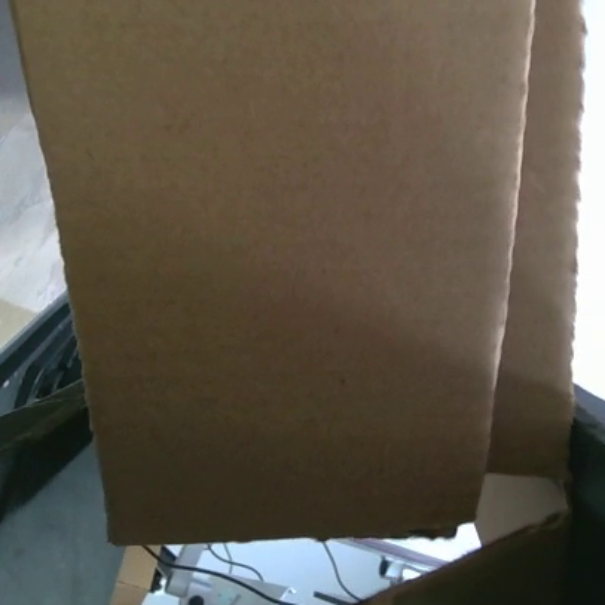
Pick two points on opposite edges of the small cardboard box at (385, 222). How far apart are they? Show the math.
Physical span ≈ 6.9 cm
Opposite edges: (58, 222), (574, 222)
Span in the image = 574 - 58 = 516 px
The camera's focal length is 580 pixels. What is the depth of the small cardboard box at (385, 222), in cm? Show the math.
Depth = focal length × physical span / span in the image = 580 × 6.9 / 516 = 7.8 cm
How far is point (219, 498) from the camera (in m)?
0.089
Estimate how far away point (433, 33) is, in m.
0.071
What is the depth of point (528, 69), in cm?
7.4
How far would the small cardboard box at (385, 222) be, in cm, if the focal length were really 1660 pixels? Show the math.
Depth = focal length × physical span / span in the image = 1660 × 6.9 / 516 = 22.2 cm
